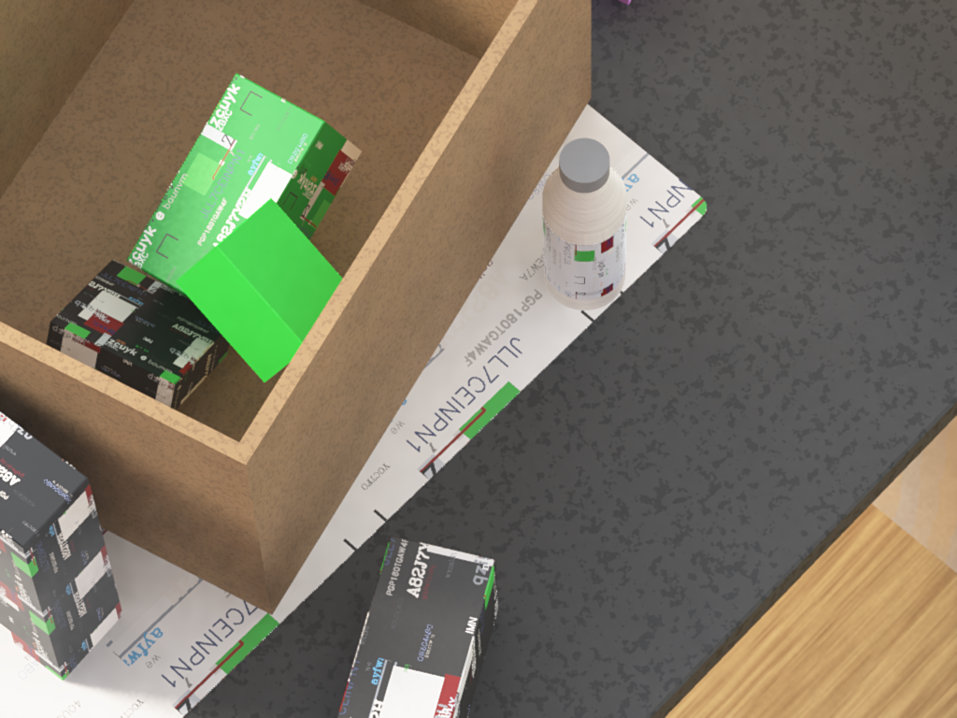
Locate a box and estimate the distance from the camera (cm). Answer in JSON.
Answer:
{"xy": [139, 335], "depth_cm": 263.8}

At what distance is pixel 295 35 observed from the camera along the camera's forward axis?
278.0 centimetres

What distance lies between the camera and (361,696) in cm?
250.8

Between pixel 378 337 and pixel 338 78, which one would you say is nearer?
pixel 378 337

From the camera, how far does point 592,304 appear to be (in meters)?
2.688

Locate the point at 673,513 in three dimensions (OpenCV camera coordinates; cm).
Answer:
(11.7, 9.3, 263.6)

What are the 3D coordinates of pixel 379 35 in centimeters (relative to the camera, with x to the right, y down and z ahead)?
(-6.3, -20.5, 277.8)

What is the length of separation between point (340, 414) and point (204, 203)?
0.527ft

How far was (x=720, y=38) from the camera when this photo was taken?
2.776m

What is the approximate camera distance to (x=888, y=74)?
2763 mm

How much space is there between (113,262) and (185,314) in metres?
0.061

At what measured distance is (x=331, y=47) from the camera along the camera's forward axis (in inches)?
109.28

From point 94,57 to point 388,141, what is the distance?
19.7cm

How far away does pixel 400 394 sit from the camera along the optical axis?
2.657 meters

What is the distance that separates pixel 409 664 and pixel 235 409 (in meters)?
0.236

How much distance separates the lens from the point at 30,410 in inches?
99.43
